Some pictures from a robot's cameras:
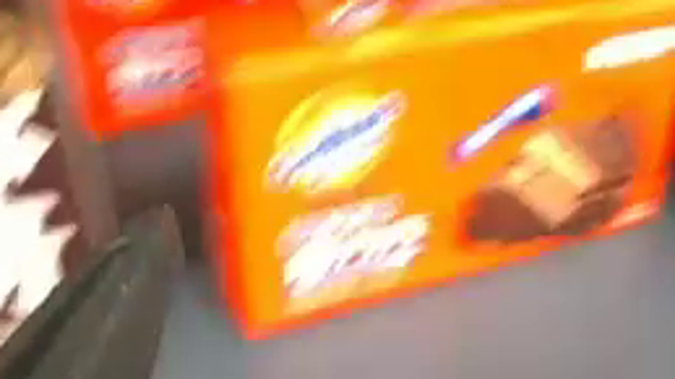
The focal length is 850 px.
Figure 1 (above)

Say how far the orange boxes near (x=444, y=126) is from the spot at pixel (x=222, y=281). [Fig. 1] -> 10.3 centimeters.
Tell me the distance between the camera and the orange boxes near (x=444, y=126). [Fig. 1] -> 28.2 centimeters.
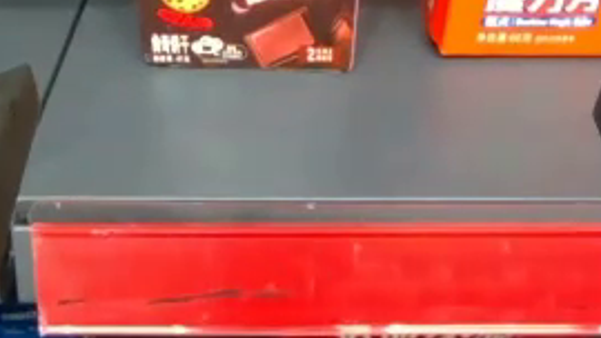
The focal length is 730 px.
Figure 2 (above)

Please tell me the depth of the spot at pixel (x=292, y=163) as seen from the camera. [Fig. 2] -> 26.6 centimeters.
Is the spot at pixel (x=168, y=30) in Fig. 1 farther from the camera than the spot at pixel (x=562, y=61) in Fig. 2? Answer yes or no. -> Yes.
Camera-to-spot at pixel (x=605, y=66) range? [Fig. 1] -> 29.2 centimeters.
